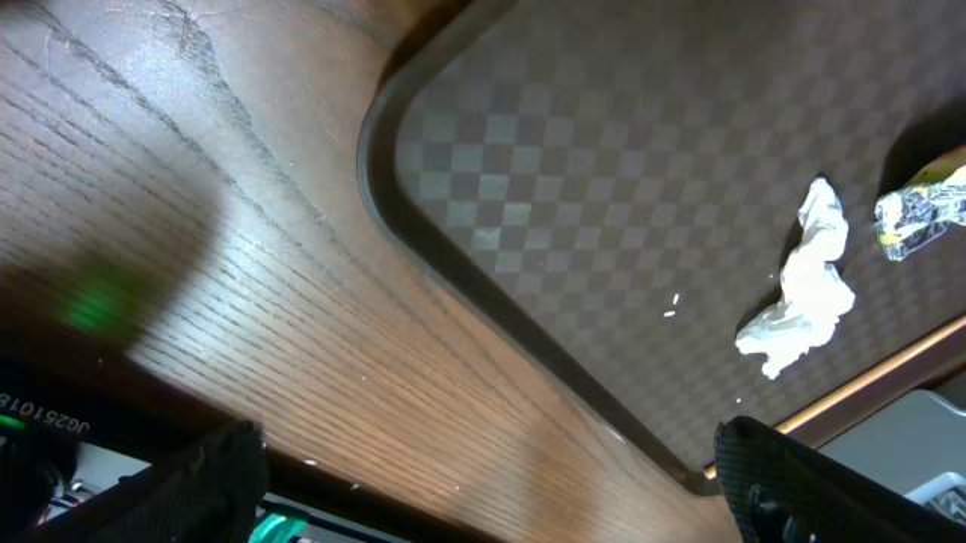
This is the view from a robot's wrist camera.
[request] Q: how far are the fingertips from the white tissue at [793, 326]?
Options: 32 inches | 6 inches | 18 inches | 10 inches
[reply] 10 inches
